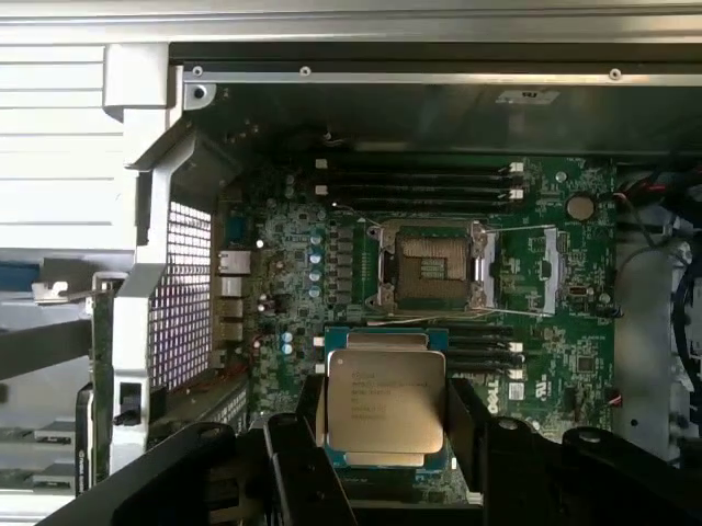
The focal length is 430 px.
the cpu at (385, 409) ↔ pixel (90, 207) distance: 35.3 cm
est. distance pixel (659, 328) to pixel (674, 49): 23.0 cm
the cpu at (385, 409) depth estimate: 13.8 cm
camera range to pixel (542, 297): 34.0 cm
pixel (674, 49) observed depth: 19.0 cm
